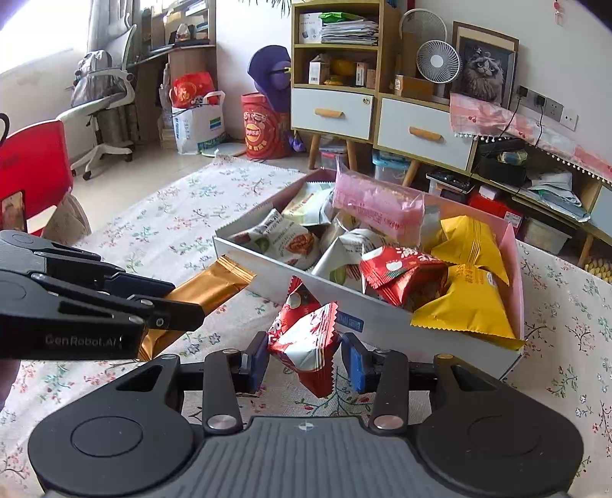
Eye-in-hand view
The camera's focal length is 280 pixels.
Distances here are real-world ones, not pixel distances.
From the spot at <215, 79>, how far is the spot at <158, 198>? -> Approximately 164.8 cm.
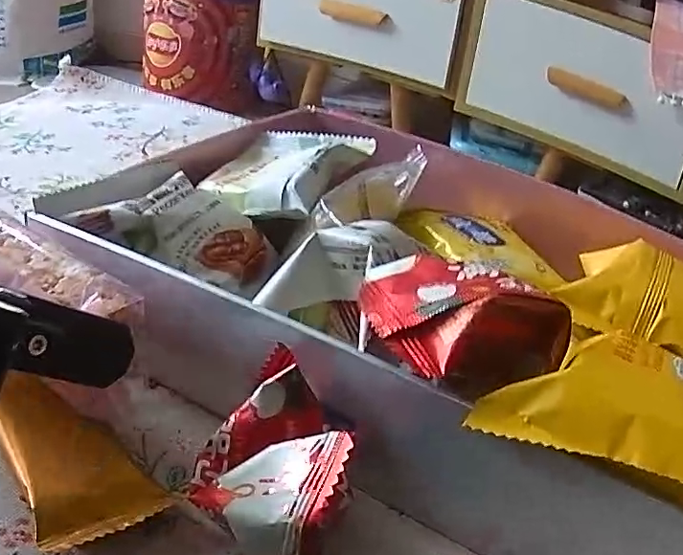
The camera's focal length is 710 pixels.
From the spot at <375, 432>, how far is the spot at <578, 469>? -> Approximately 5.7 cm.
